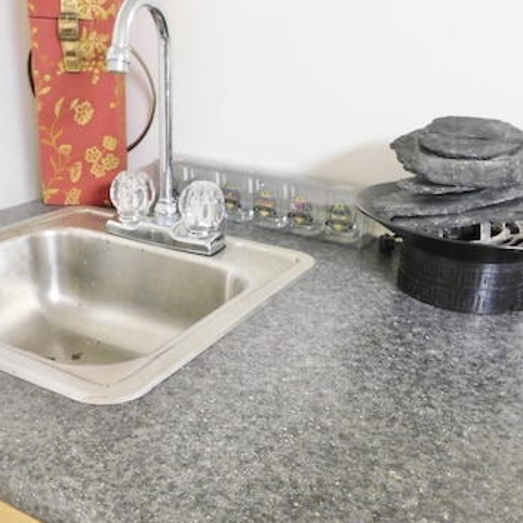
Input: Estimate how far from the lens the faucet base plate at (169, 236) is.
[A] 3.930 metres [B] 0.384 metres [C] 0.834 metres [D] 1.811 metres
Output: C
